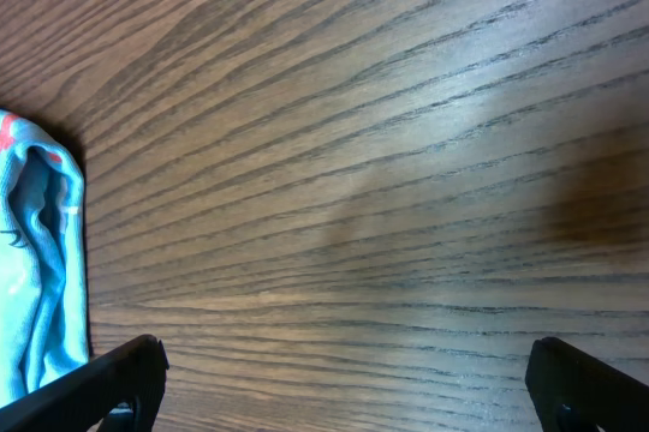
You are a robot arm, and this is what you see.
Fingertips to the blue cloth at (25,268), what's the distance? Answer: 20.2 centimetres.
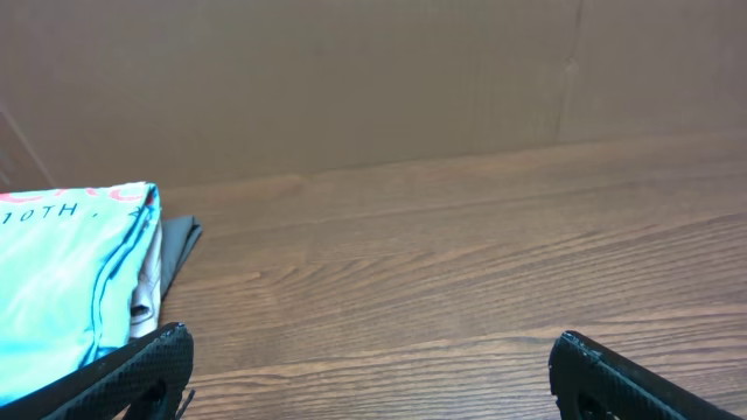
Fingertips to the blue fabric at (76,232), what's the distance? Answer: 34.9 centimetres.
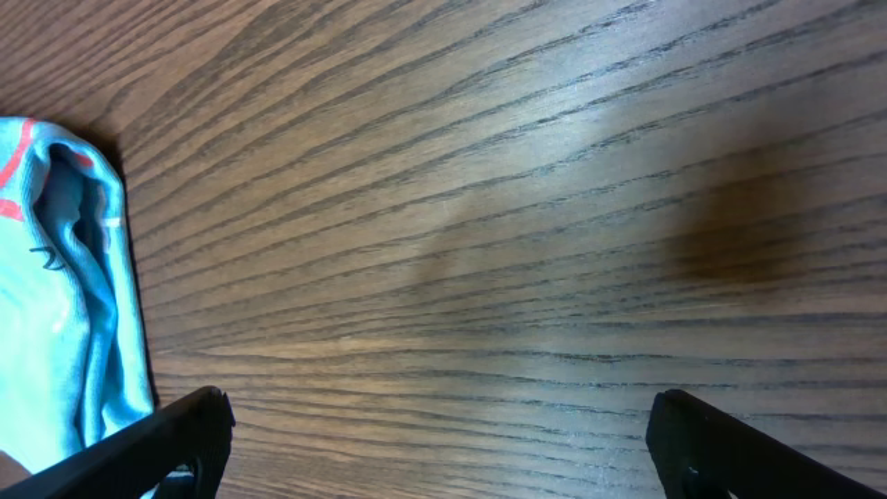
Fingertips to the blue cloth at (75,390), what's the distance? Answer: 21.3 centimetres.
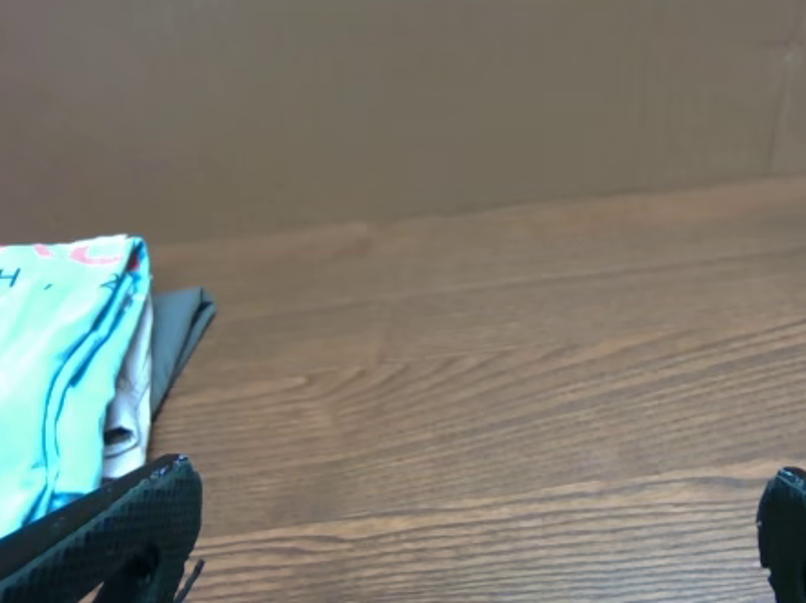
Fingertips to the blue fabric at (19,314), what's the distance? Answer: 34.9 centimetres.
